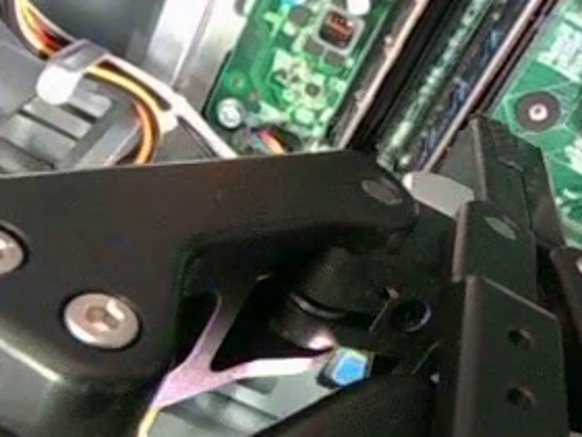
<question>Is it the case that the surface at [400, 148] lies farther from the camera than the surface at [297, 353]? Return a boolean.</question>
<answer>True</answer>
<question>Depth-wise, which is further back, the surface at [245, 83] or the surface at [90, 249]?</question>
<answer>The surface at [245, 83].</answer>
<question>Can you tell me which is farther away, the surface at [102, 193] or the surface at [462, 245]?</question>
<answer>The surface at [462, 245].</answer>
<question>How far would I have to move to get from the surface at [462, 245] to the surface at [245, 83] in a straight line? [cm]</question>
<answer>13.0 cm.</answer>
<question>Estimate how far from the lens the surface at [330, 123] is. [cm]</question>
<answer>22.6 cm.</answer>
